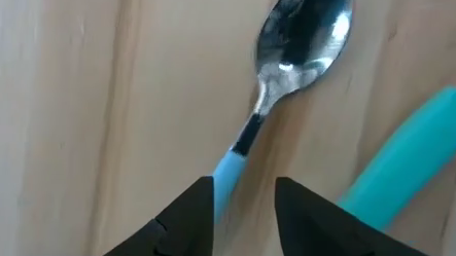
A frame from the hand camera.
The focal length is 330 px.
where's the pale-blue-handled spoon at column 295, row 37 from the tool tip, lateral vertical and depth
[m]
Right: 0.019 meters / up: 0.047 meters / forward: 0.027 meters
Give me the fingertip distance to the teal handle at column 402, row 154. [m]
0.059 meters
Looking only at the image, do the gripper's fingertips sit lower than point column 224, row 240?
No
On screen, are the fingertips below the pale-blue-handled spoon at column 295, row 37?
Yes
